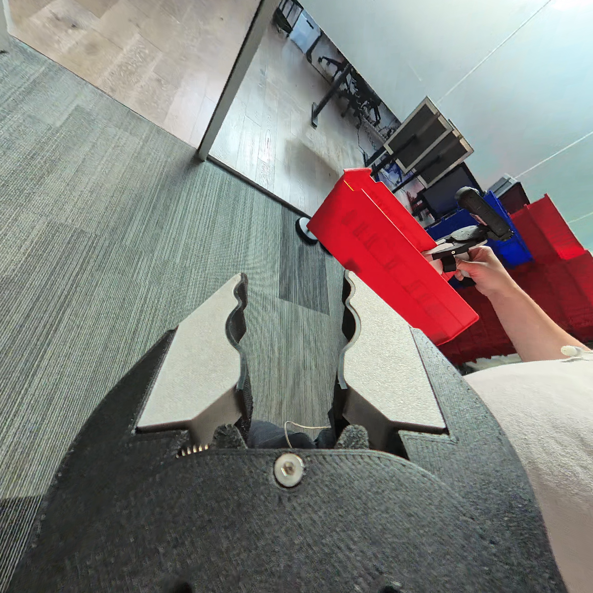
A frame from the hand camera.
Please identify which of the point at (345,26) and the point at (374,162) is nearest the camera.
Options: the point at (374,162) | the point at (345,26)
the point at (345,26)

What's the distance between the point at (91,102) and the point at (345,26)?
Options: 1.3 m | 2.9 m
1.3 m

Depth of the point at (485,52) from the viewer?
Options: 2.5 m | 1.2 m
1.2 m

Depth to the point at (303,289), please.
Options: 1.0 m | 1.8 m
1.8 m

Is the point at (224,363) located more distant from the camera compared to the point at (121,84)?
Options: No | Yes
No

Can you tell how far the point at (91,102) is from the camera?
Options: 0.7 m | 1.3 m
1.3 m

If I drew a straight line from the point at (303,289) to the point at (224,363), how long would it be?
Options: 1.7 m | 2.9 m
1.7 m

